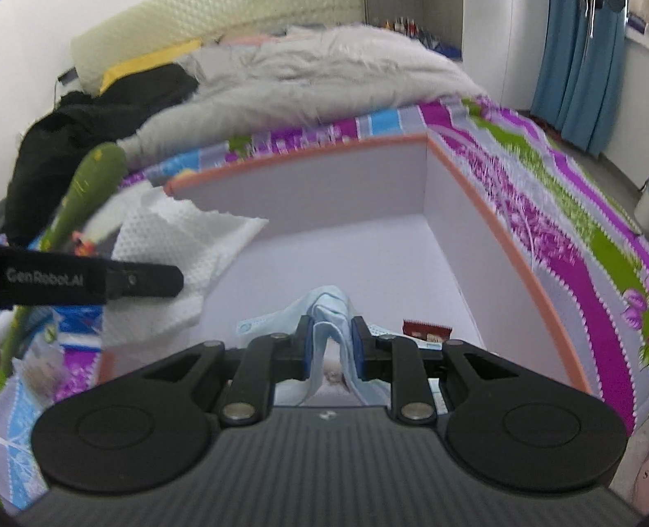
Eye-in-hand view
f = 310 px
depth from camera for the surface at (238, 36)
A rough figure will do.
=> 1317 mm
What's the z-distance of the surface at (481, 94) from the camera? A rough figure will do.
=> 653 mm
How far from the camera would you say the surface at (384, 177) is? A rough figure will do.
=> 342 mm
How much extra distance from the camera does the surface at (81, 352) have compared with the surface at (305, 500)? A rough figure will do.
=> 264 mm
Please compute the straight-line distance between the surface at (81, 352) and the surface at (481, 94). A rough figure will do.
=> 1012 mm
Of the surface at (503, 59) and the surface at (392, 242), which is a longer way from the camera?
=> the surface at (503, 59)
